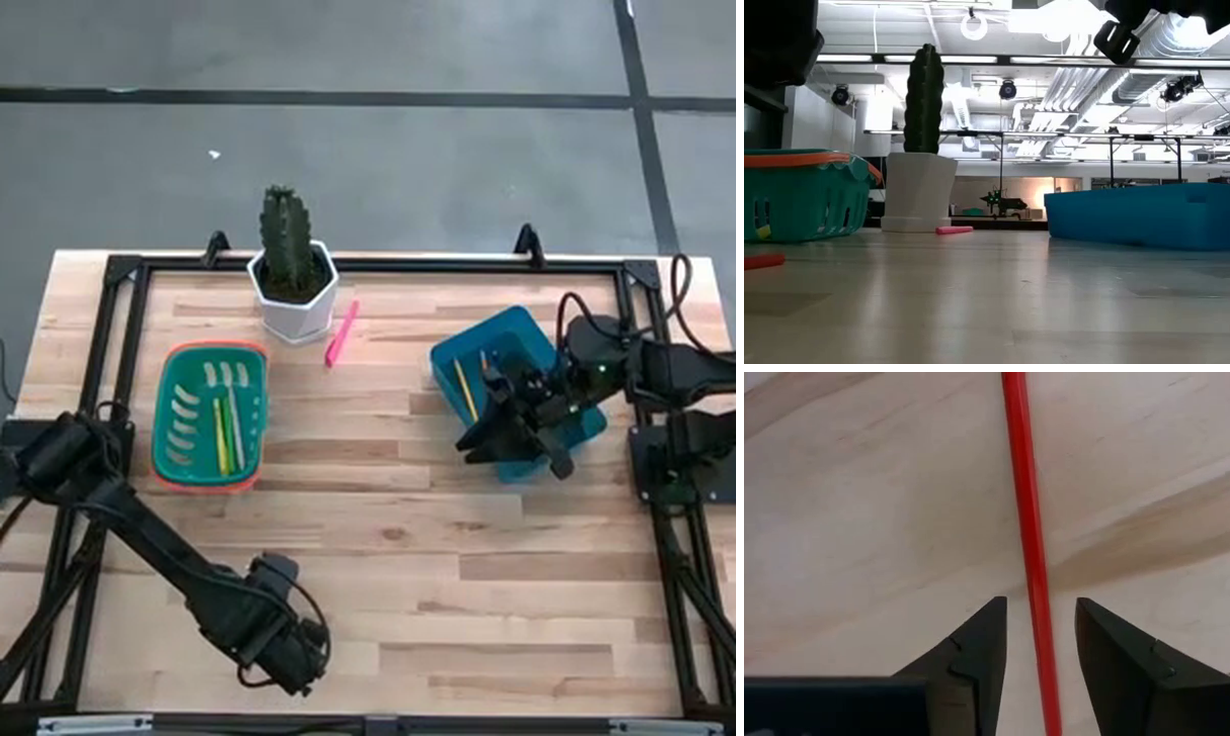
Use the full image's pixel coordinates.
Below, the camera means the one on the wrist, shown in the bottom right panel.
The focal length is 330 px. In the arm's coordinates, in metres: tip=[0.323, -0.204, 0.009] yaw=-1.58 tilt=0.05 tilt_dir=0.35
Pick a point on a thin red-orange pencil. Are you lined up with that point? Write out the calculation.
Thin red-orange pencil: at (1027, 504)
Where the gripper would land: (1044, 593)
Gap right in the picture ~ -0.007 m
Gap up in the picture ~ 0.034 m
Picture right, in the arm's axes = (cos(yaw), sin(yaw)) = (cos(-1.58), sin(-1.58)) = (-0.009, -1.000)
Picture up, in the arm's axes = (-sin(yaw), cos(yaw)) = (1.000, -0.009)
Move = gap right * picture right + gap up * picture up = -0.007 * (-0.009, -1.000) + 0.034 * (1.000, -0.009) = (0.034, 0.007) m
Target = tip + move = (0.323, -0.204) + (0.034, 0.007) = (0.357, -0.197) m
Length of the move = sqrt(0.034**2 + 0.007**2) = 0.035 m
Lined up (within 0.02 m)? 0.035 >= 0.02, so no
